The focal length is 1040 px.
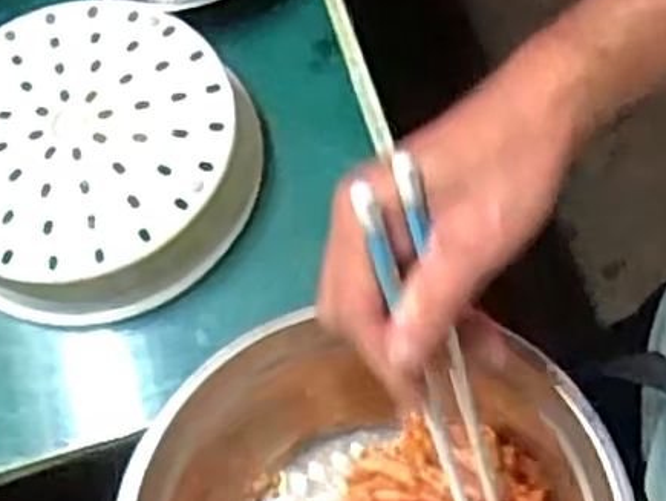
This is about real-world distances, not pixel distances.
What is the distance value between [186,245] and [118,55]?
132mm

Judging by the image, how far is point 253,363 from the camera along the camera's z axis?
1.724 ft

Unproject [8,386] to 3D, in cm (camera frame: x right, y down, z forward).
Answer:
(-18.7, 7.8, 61.1)

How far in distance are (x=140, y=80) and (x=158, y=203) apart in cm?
8.5

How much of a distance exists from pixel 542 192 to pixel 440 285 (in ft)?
0.170

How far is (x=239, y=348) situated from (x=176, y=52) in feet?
0.703

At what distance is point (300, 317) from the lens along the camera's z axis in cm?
52.8

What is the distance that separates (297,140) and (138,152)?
116mm

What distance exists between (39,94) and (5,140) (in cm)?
3.5

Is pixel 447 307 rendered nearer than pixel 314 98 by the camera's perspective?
Yes

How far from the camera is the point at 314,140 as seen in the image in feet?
2.240

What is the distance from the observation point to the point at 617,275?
1499 millimetres

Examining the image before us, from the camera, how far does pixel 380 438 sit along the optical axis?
564 millimetres

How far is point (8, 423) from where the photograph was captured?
1.977 feet

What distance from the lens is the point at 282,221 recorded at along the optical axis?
65.4 cm

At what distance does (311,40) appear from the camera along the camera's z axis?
70.9cm

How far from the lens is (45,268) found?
589mm

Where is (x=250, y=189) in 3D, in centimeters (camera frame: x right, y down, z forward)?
(-5.0, -3.8, 62.6)

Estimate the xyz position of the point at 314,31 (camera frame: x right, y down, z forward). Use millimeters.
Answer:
(-13, -152, 711)
